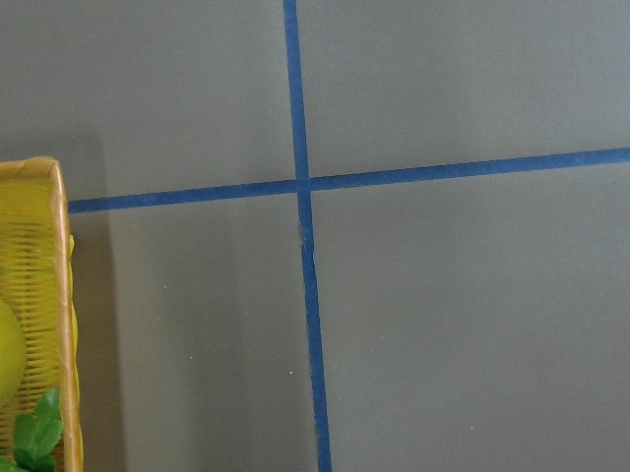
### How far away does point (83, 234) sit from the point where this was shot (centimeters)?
About 35.7 centimeters from the camera.

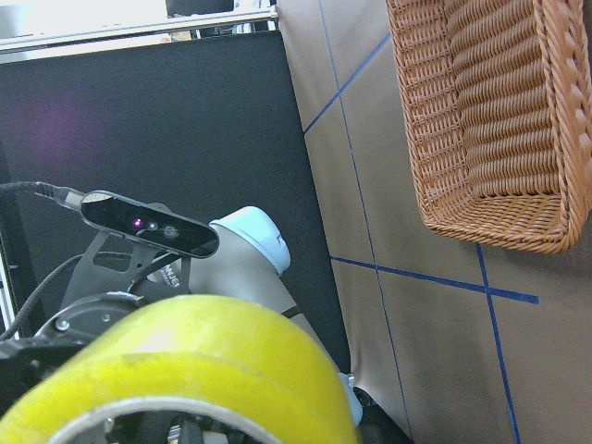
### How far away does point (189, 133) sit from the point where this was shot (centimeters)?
About 129.6 centimeters from the camera.

